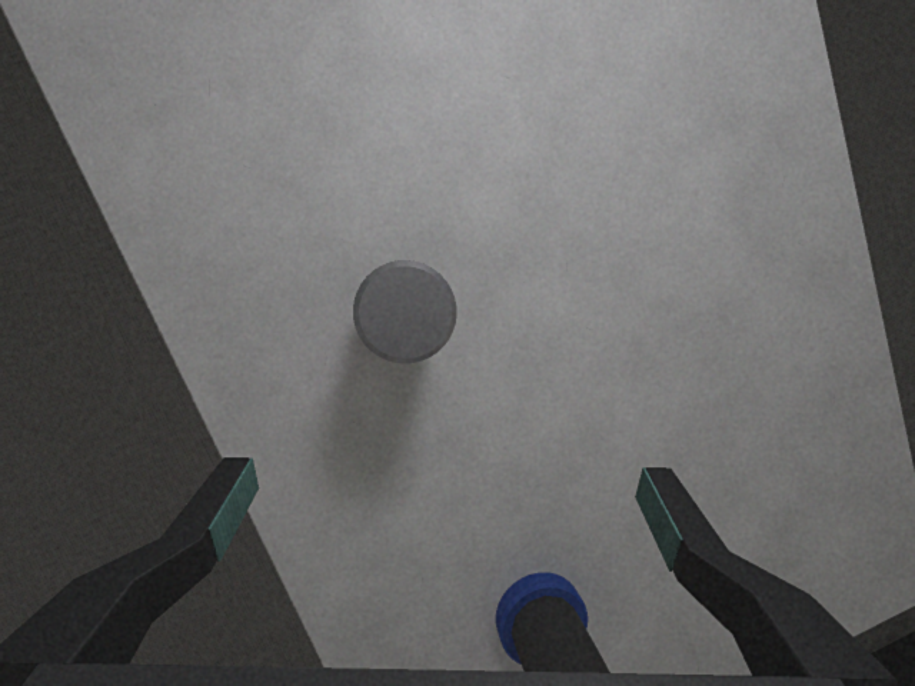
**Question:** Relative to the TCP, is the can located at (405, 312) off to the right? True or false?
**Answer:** False

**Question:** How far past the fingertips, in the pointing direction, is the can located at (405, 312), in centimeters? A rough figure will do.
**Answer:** The can located at (405, 312): 17cm.

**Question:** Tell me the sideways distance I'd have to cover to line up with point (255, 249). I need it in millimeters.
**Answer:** I'd say 167mm left.

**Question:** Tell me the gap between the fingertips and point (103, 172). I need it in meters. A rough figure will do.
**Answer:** approx 0.40m

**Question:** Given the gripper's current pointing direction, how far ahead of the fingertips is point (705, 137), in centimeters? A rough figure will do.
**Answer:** Point (705, 137) is 37cm ahead.

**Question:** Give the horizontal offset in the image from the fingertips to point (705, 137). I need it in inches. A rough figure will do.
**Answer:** Probably 9in right.

